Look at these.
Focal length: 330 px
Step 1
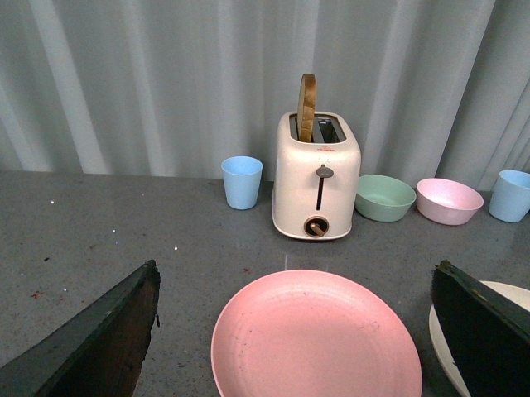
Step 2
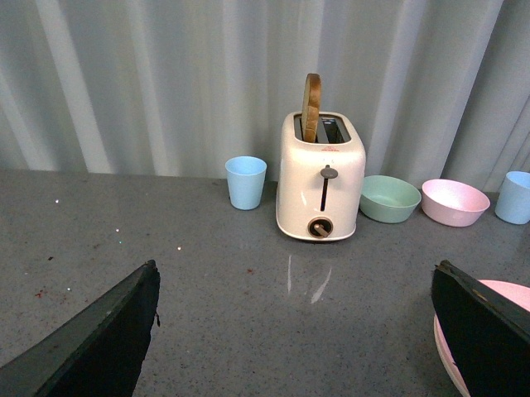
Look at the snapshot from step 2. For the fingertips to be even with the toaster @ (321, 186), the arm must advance 362 mm.
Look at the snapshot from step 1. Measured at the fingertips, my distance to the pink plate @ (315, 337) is 345 mm.
